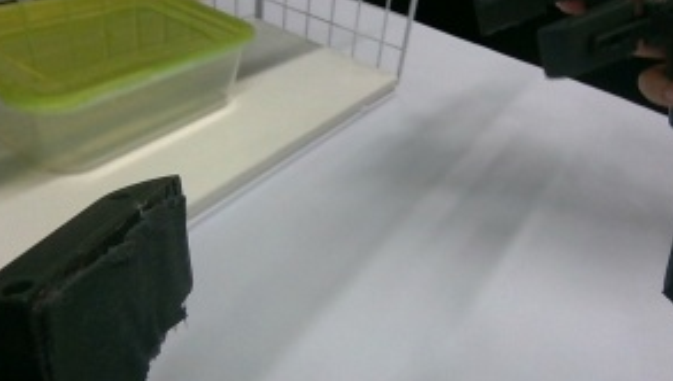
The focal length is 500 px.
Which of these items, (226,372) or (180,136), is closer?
(226,372)

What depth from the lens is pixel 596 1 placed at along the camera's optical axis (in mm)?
267

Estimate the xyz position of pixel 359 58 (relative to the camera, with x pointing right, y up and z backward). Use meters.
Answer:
(0.023, 0.125, -0.469)

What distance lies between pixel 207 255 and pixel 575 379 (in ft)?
0.605

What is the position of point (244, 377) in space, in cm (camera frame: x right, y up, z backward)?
(-3.6, -7.5, -20.6)

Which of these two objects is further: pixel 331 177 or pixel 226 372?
pixel 331 177

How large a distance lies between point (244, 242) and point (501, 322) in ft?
0.450

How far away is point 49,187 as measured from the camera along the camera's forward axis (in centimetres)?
25.9

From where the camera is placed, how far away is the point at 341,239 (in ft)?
0.902

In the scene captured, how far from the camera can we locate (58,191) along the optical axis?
258 millimetres

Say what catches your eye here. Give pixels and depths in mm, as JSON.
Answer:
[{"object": "container", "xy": [76, 53], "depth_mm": 336}]

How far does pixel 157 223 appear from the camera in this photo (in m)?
0.082

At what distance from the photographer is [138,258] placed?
7.7cm

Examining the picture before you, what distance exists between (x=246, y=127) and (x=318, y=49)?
0.140 meters

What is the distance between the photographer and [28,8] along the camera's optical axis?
1.013 ft

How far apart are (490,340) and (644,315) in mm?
96

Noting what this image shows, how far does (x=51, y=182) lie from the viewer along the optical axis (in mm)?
262
